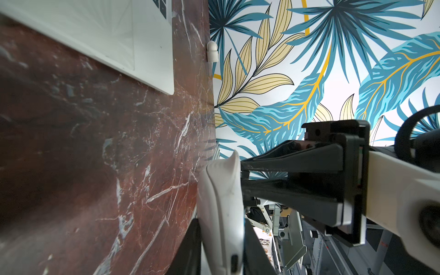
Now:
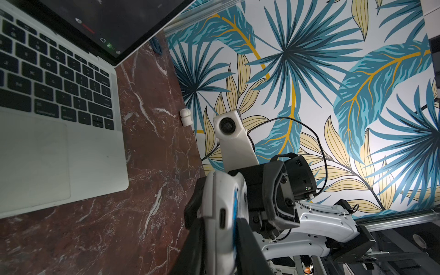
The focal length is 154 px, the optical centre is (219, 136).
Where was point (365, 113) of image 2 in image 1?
[387, 99]
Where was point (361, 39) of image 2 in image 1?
[420, 16]
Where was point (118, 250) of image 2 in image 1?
[161, 153]
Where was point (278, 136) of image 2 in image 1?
[296, 102]
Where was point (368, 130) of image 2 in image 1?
[382, 117]
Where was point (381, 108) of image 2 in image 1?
[403, 98]
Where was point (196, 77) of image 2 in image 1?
[228, 10]
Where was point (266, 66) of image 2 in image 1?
[310, 19]
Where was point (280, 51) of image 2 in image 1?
[331, 4]
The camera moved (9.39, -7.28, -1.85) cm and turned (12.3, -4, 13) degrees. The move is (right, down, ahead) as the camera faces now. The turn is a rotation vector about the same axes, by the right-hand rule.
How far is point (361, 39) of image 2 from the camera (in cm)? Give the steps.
Same point in image 1: (420, 16)
Lens distortion: small, but non-square pixels can throw off triangulation
Depth by eye ≈ 59.5 cm
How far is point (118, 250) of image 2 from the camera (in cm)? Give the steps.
Same point in image 1: (161, 153)
Lens distortion: small, but non-square pixels can throw off triangulation
Depth by eye ≈ 22.5 cm
